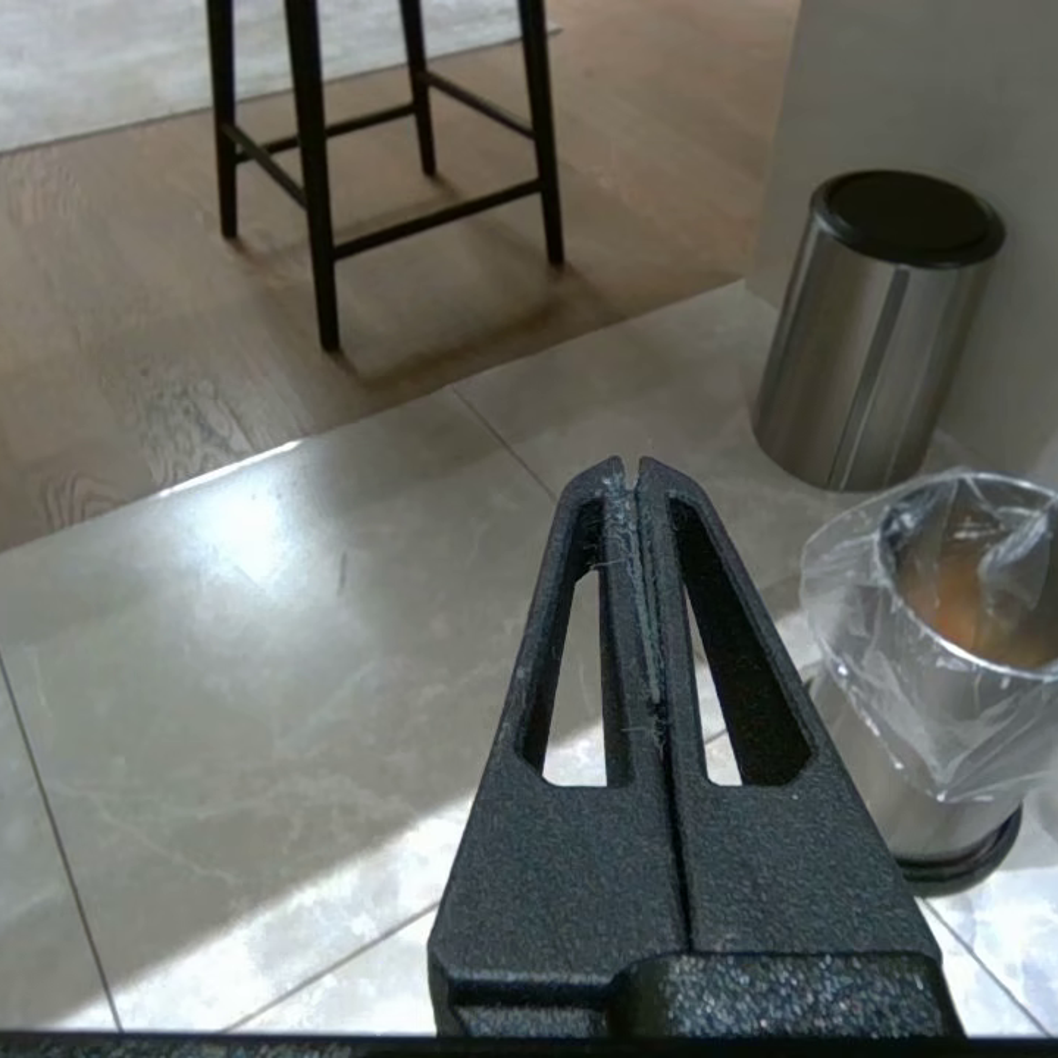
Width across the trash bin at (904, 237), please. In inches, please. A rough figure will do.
About 8 in.
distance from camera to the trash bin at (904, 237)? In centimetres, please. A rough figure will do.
I'd say 98 cm.
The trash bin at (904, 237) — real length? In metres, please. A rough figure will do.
Around 0.37 m, longest side.
